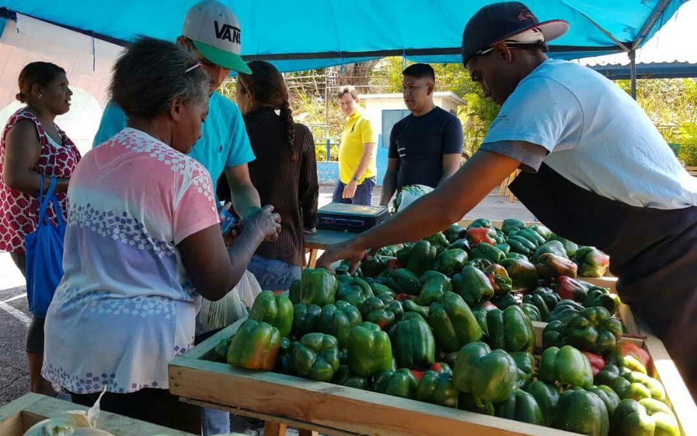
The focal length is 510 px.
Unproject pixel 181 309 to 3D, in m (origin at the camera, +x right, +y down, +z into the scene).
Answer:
(-0.56, 0.31, 1.71)

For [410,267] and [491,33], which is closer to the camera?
[491,33]

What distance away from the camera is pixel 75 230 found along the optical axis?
63.4 inches

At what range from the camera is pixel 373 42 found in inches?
245

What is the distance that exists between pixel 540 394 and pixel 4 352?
457 centimetres

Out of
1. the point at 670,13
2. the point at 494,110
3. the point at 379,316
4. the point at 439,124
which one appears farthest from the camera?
the point at 494,110

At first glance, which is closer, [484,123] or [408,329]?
[408,329]

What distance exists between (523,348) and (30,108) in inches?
134

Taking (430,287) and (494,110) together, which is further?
(494,110)

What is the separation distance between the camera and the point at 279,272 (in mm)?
3707

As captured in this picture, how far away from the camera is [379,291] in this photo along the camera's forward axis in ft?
7.25

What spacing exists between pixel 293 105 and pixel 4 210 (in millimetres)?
24086

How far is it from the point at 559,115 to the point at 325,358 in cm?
113

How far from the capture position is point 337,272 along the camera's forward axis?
101 inches

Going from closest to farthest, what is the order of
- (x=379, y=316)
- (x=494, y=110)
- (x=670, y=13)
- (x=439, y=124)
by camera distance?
(x=379, y=316) → (x=670, y=13) → (x=439, y=124) → (x=494, y=110)

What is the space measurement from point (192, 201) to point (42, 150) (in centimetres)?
236

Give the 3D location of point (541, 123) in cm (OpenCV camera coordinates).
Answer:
(65, -32, 174)

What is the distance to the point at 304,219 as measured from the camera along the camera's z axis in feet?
13.5

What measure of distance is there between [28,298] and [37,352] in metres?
0.34

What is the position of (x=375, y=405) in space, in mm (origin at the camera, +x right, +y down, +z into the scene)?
(72, 505, 1384)

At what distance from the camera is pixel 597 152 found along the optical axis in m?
1.86

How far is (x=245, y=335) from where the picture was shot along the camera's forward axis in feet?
5.28

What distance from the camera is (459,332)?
69.7 inches
